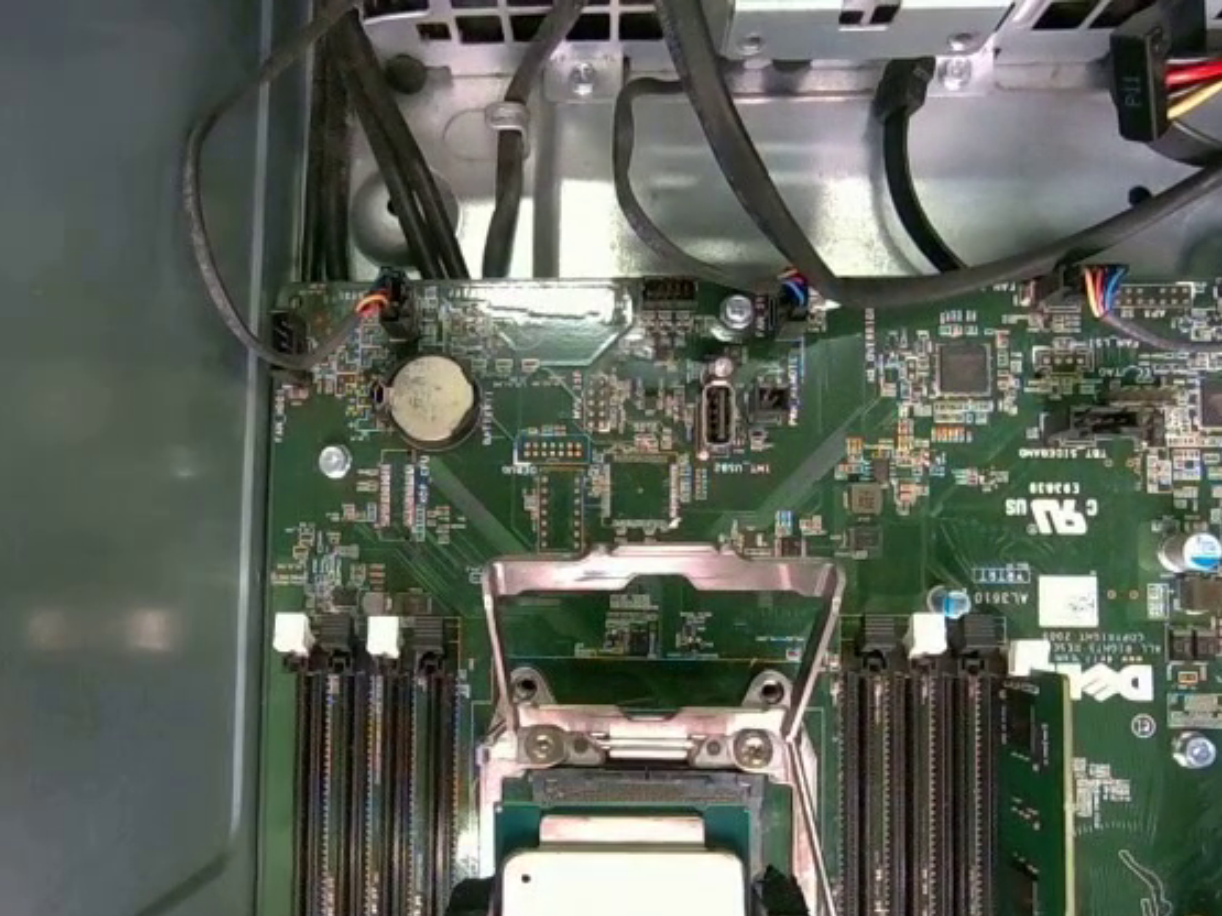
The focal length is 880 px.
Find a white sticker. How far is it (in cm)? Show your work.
Location: (1068, 600)
Edge pixels: (1038, 601), (1097, 601)
Span in pixels = 1097 − 1038 = 59 px
Actual span ≈ 1.3 cm
Depth = focal length × actual span ÷ span in pixels = 880 × 1.3 ÷ 59 = 19.4 cm
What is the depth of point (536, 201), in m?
0.225
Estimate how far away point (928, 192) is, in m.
0.216
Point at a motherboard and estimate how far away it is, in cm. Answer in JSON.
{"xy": [1024, 485], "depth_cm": 19.7}
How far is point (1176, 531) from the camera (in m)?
0.194
